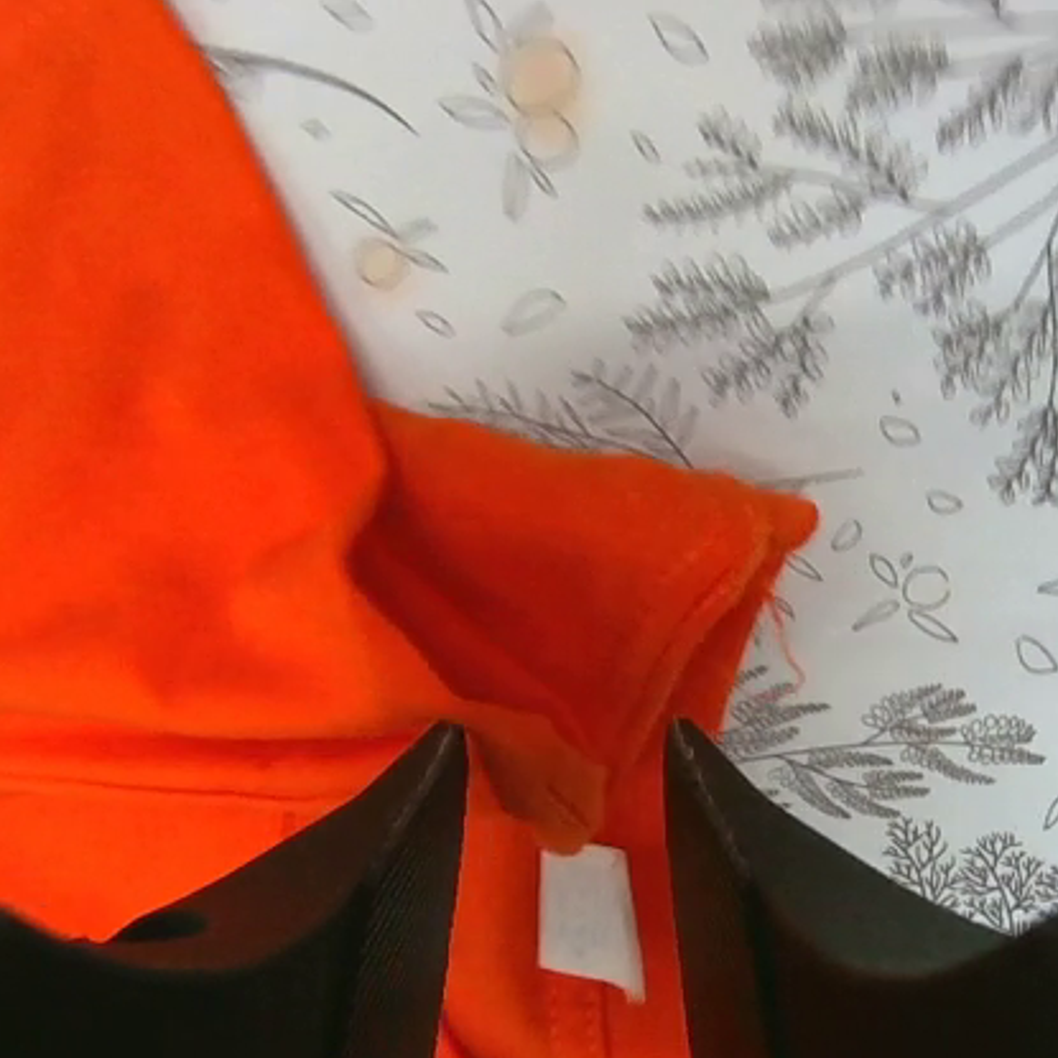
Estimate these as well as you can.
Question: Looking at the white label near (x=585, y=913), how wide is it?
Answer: 18mm

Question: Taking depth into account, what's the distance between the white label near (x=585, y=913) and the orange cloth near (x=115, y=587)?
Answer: 108mm

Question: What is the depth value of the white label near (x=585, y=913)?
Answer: 184mm

